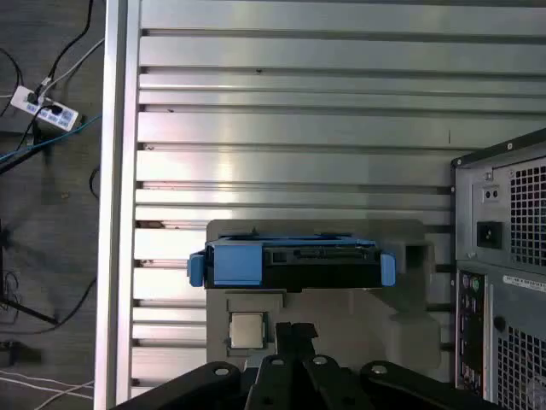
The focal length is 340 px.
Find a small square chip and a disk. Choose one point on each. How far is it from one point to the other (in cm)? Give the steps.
Small square chip: at (246, 330), depth: about 32.3 cm
Disk: at (294, 260), depth: about 18.9 cm
Difference in the image plane: about 9.4 cm
Depth difference = 32.3 - 18.9 = 13.4 cm
Straight-line distance = sqrt(difference in the image plane^2 + depth difference^2) = sqrt(9.4^2 + 13.4^2) = 16.4 cm
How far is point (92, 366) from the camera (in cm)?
117.1
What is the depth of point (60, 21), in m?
1.206
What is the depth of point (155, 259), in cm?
34.6
